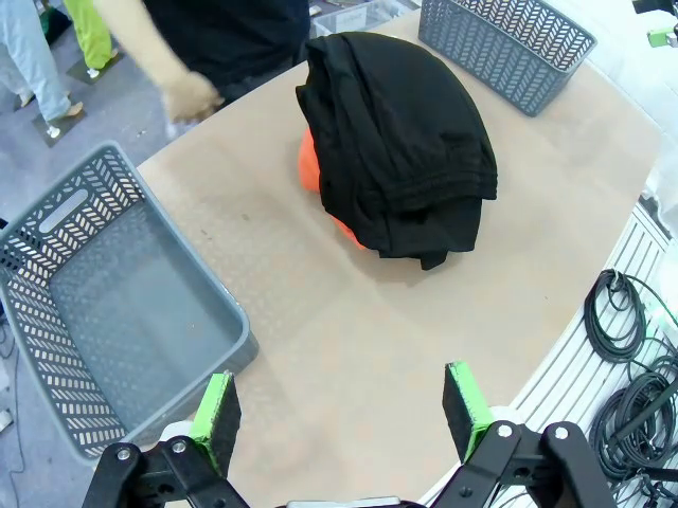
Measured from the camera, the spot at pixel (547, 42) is 62.3 cm away.
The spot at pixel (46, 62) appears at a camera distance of 128.6 cm.
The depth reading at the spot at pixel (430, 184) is 37.2 cm.
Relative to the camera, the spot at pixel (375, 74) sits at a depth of 34.2 cm.
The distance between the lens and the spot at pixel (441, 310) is 45.8 cm.
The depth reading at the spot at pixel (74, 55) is 192.5 cm.
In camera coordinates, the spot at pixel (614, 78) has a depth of 134.2 cm.
